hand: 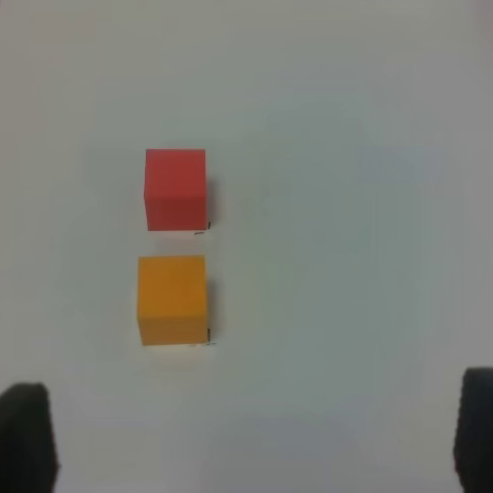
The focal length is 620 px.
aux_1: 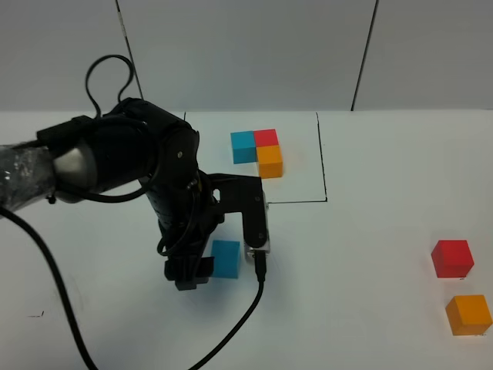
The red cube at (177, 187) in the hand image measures forty-one millimetres across.
